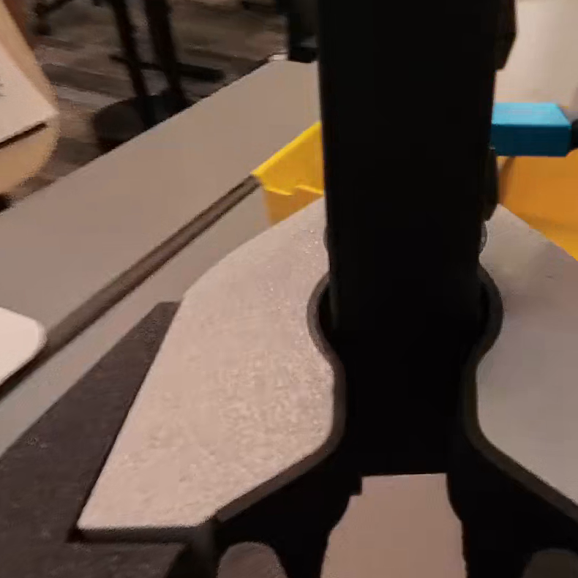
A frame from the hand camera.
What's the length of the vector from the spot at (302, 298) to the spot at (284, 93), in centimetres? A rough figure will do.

Around 73 centimetres.

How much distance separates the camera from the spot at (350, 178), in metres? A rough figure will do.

It's about 0.07 metres away.

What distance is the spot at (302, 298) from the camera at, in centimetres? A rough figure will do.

10 centimetres, roughly.

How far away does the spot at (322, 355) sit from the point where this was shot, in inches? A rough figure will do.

It's roughly 3 inches from the lens.

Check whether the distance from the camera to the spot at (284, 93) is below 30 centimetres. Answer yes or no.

No.

